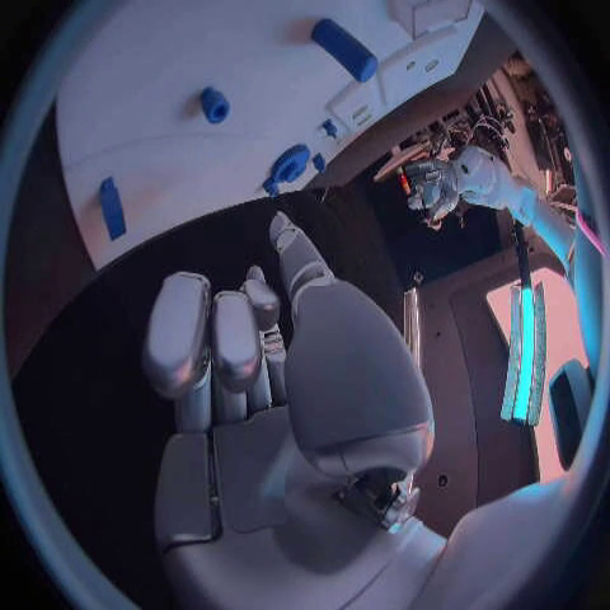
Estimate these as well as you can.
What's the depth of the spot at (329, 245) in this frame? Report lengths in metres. 1.062 m.
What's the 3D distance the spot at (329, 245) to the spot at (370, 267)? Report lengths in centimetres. 68.7 cm.
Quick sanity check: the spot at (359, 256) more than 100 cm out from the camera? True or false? True.
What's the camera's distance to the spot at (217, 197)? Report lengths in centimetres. 17.4 cm.
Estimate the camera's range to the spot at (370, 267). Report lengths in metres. 1.549 m.
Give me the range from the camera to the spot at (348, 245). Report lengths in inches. 51.0 in.
